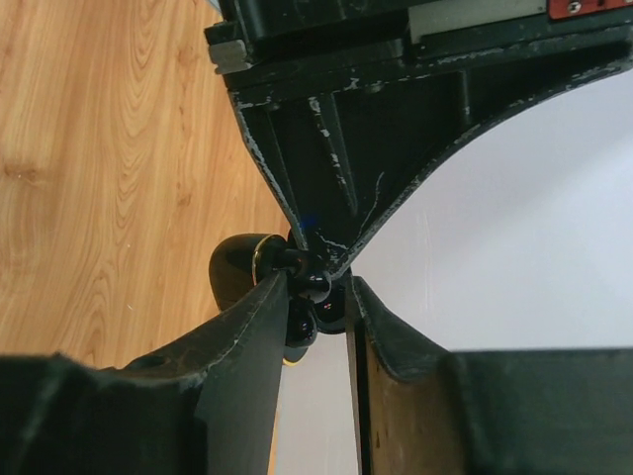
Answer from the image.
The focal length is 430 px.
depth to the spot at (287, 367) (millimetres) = 677
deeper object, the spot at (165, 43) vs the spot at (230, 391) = spot at (165, 43)
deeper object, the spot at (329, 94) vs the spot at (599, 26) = spot at (329, 94)
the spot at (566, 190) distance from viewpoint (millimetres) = 546
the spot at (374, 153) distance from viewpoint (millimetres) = 129
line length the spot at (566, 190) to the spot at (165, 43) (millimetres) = 544
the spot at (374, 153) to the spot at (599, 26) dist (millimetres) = 63
